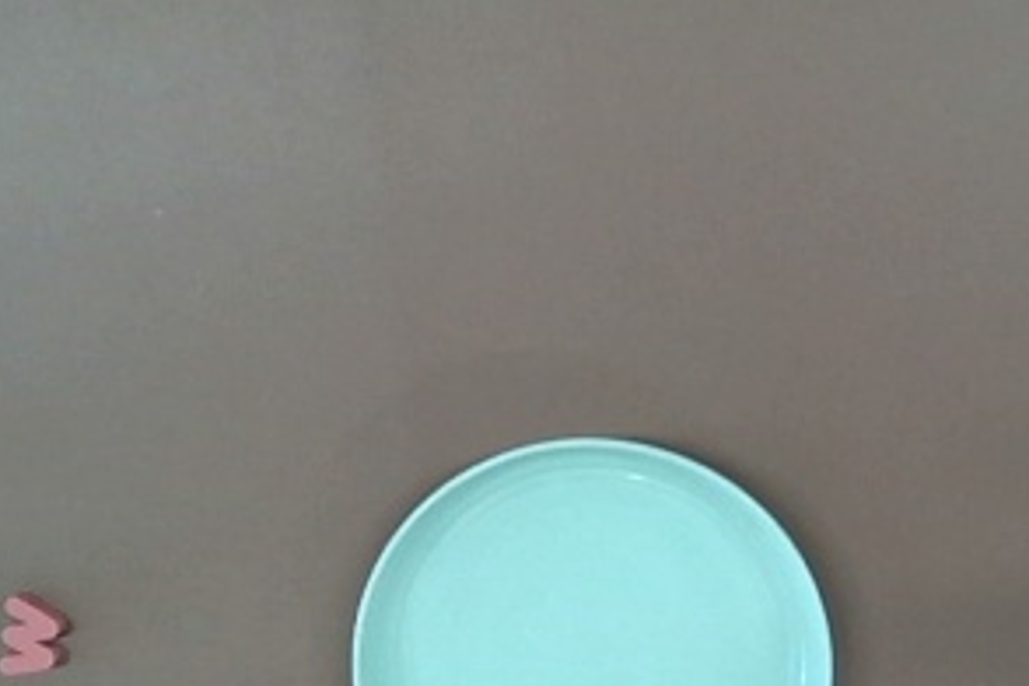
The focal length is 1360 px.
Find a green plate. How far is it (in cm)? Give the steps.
Pixel: (593, 666)
Opposite edges: (351, 668), (834, 668)
Size in the image = 834 - 351 = 483 px
Physical size ≈ 20.0 cm
Depth = focal length * physical size / size in the image = 1360 * 20.0 / 483 = 56.3 cm
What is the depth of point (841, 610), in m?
0.57
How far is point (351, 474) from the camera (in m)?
0.57
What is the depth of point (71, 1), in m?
0.54
